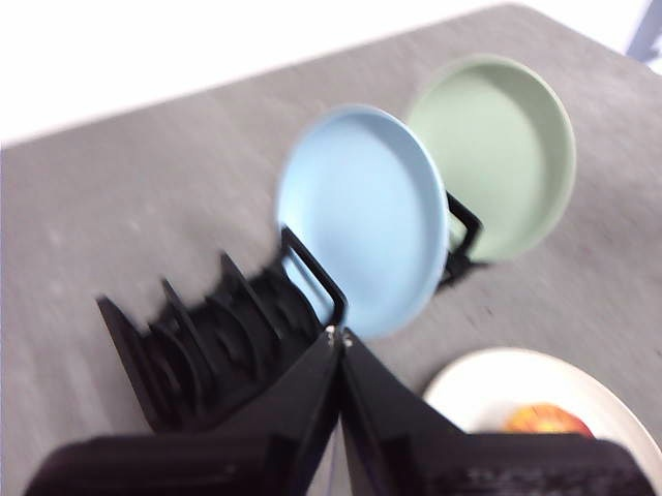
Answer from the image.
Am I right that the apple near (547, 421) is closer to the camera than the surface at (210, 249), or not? Yes.
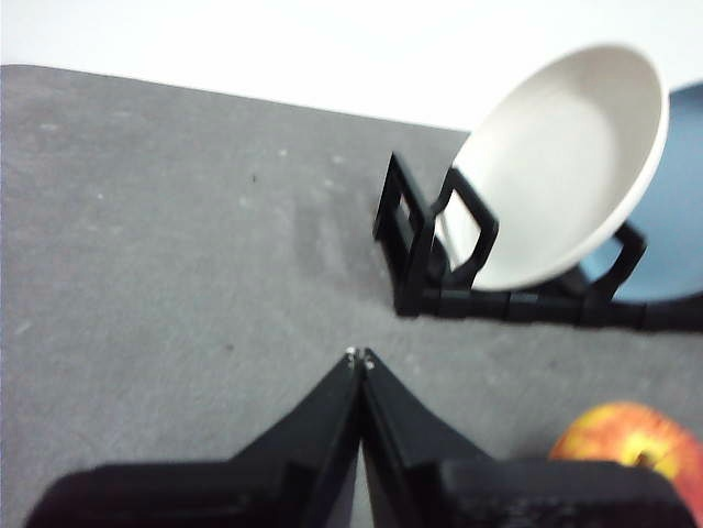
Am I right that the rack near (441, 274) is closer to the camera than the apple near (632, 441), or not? No.
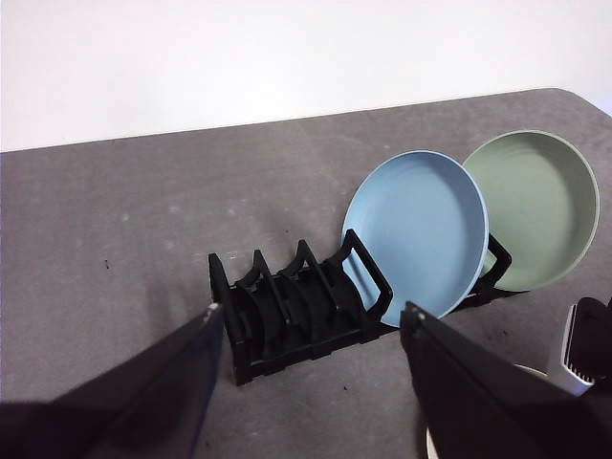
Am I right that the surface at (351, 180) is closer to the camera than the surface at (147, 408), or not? No.
